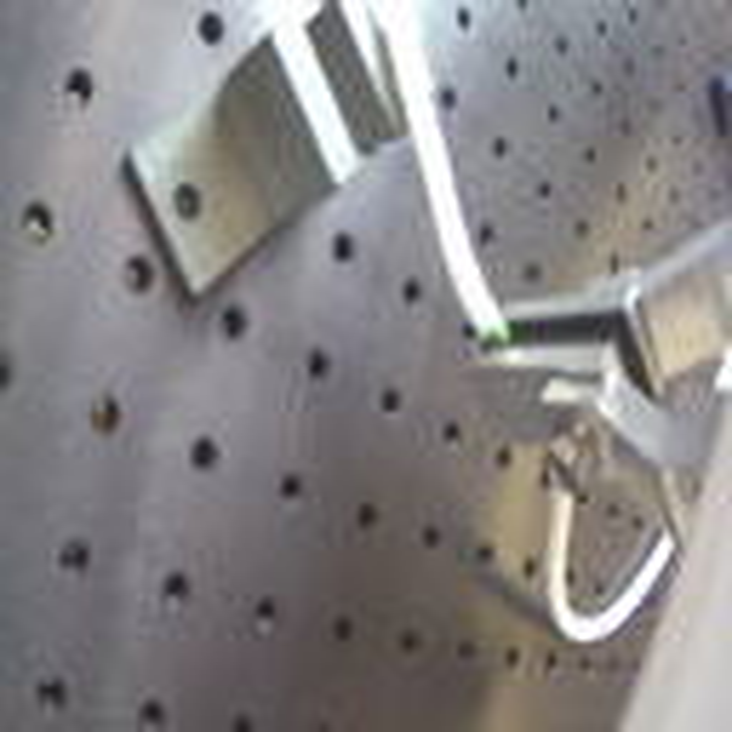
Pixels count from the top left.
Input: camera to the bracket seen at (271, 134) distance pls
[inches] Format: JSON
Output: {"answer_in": 5.1}
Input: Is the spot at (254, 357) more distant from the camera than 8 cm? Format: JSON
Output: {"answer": true}
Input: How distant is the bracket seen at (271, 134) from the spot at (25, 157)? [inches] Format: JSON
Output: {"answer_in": 2.1}
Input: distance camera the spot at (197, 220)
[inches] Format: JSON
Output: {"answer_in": 5.1}
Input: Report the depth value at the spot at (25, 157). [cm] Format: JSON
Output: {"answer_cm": 11.0}
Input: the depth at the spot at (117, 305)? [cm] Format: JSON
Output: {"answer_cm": 12.3}
